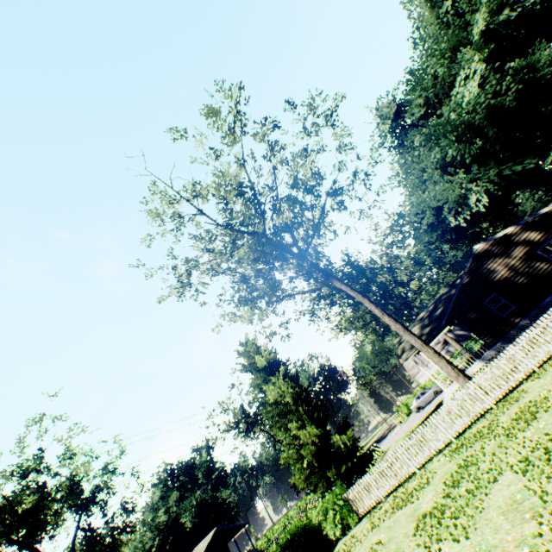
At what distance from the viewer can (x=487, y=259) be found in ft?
71.2

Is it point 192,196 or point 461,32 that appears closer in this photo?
point 192,196

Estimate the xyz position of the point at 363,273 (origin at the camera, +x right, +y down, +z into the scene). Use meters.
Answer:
(7.03, -0.17, 22.16)

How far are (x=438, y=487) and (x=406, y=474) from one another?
4.64 meters

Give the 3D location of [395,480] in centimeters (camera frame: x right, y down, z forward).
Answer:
(631, 1083, 1459)

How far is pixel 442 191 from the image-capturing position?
1096 inches

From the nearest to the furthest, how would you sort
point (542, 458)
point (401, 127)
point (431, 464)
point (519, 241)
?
point (542, 458) < point (431, 464) < point (519, 241) < point (401, 127)

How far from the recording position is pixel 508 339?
66.5 feet

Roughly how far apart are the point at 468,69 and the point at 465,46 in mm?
4063

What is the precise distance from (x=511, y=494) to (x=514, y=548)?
1815 mm

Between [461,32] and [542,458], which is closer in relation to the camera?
[542,458]

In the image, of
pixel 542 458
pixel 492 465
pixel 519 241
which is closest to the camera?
pixel 542 458

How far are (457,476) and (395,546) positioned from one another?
3.16 m

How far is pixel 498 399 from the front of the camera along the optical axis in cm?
1359

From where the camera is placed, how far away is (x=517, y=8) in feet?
67.8

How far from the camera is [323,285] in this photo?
1942 centimetres

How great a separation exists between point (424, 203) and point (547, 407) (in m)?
24.7

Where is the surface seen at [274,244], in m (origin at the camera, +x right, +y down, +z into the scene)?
(-0.09, -2.19, 19.23)

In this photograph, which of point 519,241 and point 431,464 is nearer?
point 431,464

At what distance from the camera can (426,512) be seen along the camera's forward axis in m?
9.27

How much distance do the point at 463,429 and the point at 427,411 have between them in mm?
19288

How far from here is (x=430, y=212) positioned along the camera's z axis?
29359 millimetres

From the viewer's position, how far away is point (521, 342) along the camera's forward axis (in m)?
12.8
